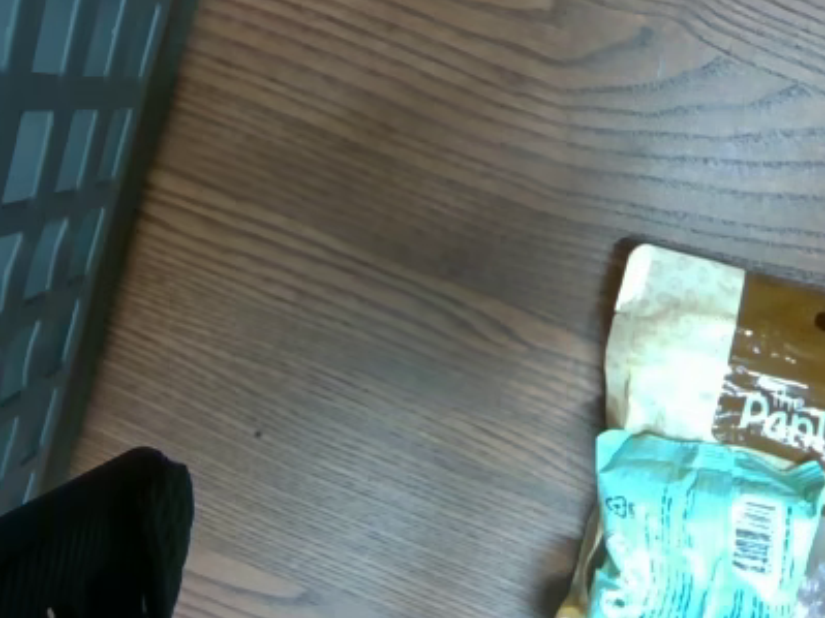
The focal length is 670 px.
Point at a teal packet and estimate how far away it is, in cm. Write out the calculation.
Location: (710, 515)
Edges: (605, 525), (814, 533)
Apparent size = sqrt((814 - 605)**2 + (533 - 525)**2) = 209 px
Real size ~ 7.3 cm
Depth = focal length * real size / apparent size = 670 * 7.3 / 209 = 23.4 cm
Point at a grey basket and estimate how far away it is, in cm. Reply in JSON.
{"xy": [15, 5], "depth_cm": 15.3}
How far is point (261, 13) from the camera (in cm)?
26.4
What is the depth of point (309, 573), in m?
0.307
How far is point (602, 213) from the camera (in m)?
0.269
